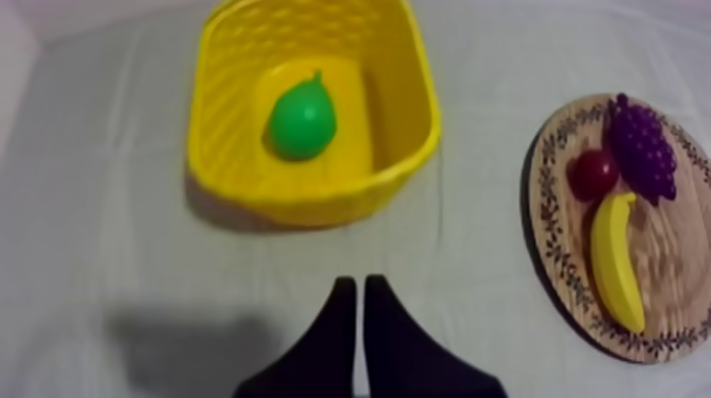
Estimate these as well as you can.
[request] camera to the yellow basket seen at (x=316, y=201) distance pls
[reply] Roughly 27.6 centimetres.
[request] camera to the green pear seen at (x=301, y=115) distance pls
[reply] Roughly 36.2 centimetres.
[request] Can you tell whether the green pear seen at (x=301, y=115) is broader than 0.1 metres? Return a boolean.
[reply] false
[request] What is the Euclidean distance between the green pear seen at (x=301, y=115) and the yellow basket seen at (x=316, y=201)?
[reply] Approximately 11.8 centimetres.
